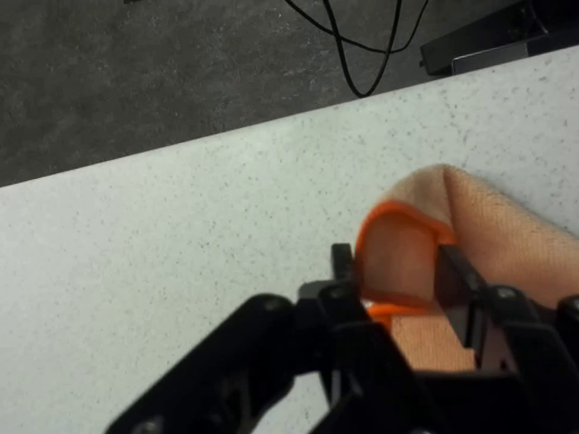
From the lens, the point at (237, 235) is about 29 cm away.
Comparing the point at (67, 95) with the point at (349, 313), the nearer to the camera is the point at (349, 313).
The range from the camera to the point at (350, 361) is 9 cm.
